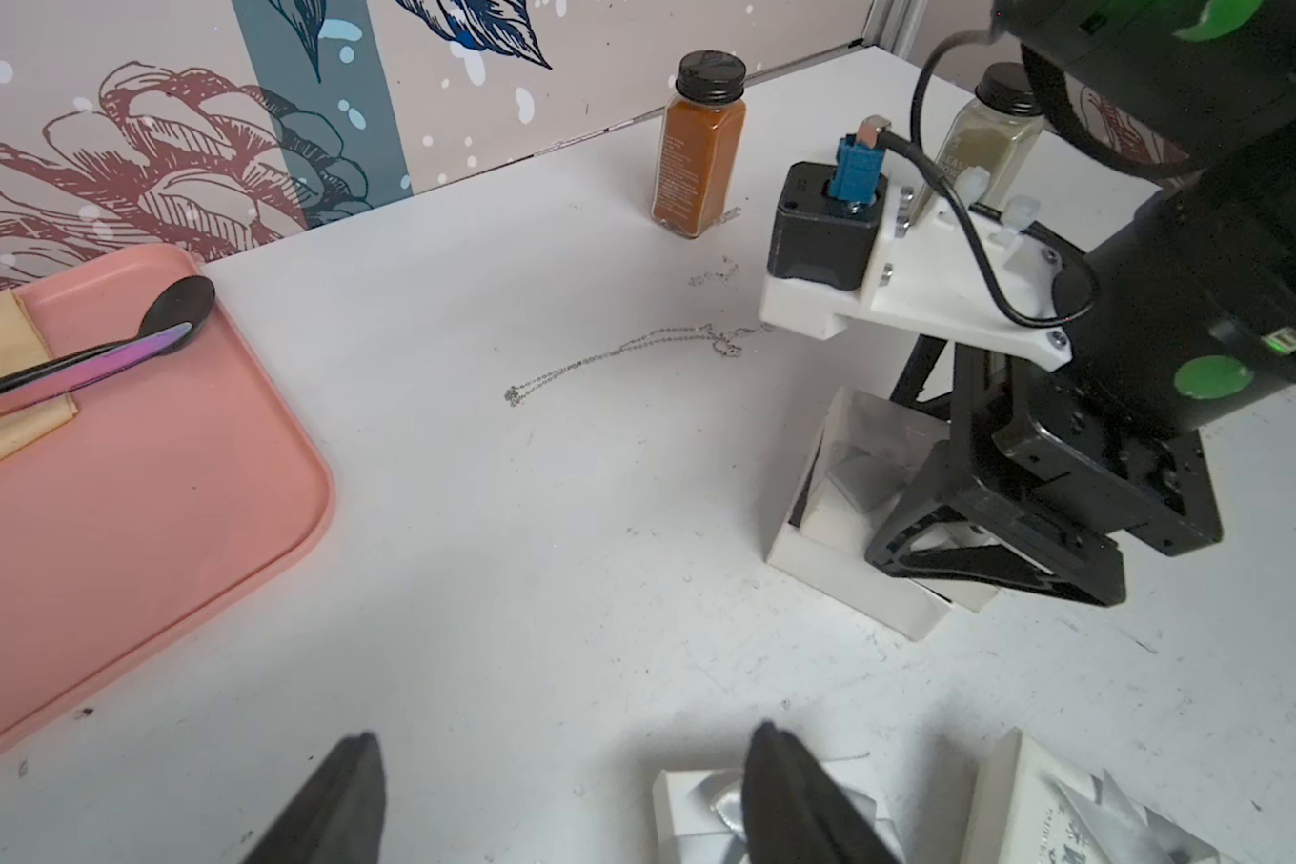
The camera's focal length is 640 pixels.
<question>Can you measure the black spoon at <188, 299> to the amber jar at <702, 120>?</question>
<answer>approximately 33.2 cm</answer>
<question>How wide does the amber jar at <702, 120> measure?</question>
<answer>approximately 4.9 cm</answer>
